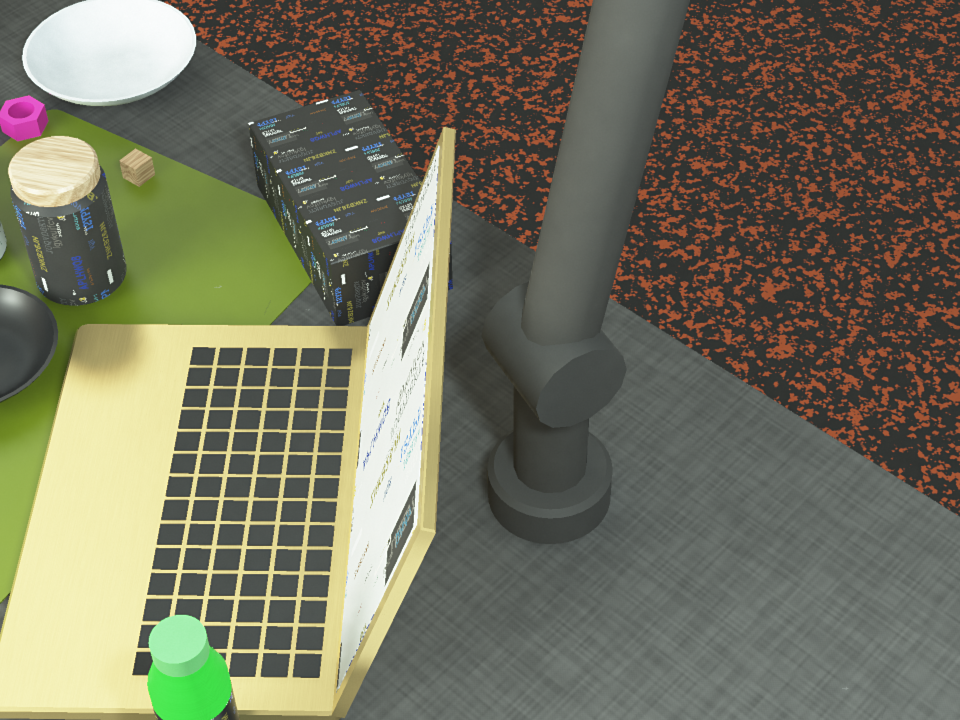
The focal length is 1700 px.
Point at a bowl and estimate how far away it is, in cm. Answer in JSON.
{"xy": [109, 51], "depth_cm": 142.3}
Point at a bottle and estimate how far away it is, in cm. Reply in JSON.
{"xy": [188, 674], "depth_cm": 88.9}
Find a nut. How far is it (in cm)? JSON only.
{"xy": [23, 118], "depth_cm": 134.5}
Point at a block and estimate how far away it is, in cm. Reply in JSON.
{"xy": [137, 167], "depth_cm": 130.3}
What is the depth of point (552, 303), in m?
0.952
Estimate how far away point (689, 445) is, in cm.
113.7
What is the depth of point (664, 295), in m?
2.421
